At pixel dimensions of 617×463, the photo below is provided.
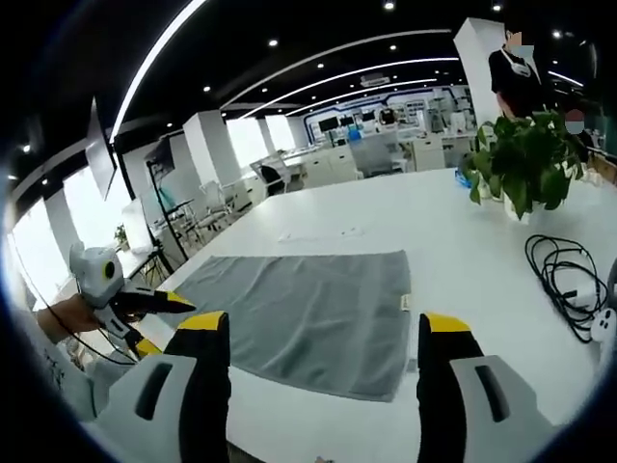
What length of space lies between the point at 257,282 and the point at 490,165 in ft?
2.216

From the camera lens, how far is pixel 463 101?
4375 mm

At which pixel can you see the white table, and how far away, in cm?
(482,260), 32.4 cm

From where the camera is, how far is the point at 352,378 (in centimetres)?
22.3

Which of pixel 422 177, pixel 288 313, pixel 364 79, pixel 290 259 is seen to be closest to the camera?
pixel 288 313

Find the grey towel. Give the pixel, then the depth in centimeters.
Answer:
(314, 318), 34.8 centimeters

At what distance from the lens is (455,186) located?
2.245ft

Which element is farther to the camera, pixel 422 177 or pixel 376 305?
pixel 422 177

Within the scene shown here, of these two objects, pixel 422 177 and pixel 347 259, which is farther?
pixel 422 177

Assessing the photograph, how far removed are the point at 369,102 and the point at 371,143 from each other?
4.206 metres

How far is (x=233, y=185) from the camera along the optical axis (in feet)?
13.243

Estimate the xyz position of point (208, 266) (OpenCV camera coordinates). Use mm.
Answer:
(-407, 152, 665)

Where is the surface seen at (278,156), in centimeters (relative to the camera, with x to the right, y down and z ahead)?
(-64.1, -107.3, 302.2)

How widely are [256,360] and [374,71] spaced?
21.714 ft

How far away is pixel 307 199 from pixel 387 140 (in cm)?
179.8

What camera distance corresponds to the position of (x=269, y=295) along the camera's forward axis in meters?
0.441

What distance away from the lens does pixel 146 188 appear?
3.314 metres

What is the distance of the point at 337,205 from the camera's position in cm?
83.7

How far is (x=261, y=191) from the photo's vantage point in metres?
3.639
